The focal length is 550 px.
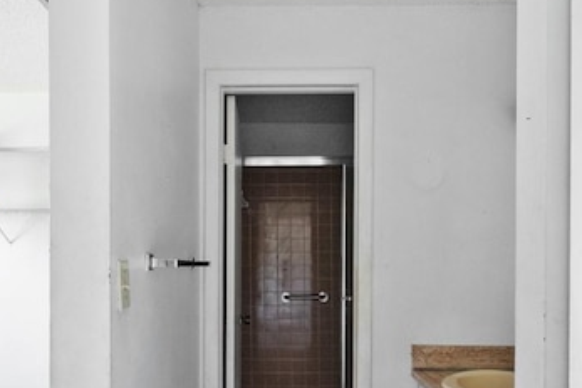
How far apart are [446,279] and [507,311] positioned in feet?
0.99

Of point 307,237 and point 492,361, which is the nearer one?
point 492,361

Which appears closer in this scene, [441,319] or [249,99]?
[441,319]

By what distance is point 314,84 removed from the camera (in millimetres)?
2450

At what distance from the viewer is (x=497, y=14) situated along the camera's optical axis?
8.17ft

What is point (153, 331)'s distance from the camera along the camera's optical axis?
1509 millimetres

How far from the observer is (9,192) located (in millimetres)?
4271

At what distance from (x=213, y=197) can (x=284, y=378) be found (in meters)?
2.38

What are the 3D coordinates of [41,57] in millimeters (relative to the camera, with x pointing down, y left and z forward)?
(-725, 1357, 3045)

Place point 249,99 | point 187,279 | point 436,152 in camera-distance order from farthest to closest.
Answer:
point 249,99, point 436,152, point 187,279

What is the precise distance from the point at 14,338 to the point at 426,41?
145 inches

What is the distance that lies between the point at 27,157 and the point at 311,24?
9.32ft

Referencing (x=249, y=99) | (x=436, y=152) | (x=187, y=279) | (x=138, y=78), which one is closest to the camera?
(x=138, y=78)

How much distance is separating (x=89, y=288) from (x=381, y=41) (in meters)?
1.78

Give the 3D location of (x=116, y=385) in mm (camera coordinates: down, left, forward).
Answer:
(418, 381, 1153)

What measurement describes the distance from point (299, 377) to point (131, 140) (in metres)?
3.34

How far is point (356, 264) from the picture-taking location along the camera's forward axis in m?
2.37

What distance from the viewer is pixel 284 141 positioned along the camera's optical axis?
4134 millimetres

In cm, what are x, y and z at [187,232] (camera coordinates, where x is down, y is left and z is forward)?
(15, 40, 207)

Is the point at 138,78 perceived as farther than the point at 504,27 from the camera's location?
No

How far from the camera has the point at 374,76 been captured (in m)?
2.45

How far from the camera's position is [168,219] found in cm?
175

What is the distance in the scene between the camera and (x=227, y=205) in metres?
2.48
